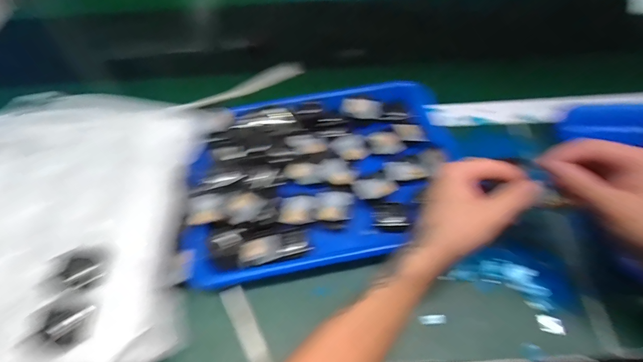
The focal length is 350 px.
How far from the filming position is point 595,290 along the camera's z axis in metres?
0.377

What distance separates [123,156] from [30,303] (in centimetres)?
16.3

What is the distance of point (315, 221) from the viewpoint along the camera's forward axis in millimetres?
414

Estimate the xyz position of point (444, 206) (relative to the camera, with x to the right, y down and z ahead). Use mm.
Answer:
(108, 22, 305)

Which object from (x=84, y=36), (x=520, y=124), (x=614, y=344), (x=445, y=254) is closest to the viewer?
(x=445, y=254)

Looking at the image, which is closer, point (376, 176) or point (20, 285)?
point (20, 285)

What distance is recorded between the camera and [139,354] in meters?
0.325

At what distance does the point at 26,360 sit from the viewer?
0.287 m

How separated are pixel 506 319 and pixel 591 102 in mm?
323

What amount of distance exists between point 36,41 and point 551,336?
1149 mm

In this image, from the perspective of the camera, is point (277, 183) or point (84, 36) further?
point (84, 36)

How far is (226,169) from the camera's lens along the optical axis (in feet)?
1.404

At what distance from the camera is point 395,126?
19.32 inches

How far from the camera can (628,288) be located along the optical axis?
1.207 feet

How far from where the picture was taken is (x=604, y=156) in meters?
0.307

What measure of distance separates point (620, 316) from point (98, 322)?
0.532 m

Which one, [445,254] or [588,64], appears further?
[588,64]

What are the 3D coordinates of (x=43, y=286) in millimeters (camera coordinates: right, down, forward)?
(-252, 96, 316)

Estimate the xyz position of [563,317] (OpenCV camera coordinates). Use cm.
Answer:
(25.1, 14.1, 36.0)

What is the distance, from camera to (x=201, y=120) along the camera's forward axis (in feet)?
1.551

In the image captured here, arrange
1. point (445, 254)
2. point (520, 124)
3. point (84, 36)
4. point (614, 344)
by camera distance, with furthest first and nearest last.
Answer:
point (84, 36)
point (520, 124)
point (614, 344)
point (445, 254)

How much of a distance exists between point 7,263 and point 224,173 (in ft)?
0.728

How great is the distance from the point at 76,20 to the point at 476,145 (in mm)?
947
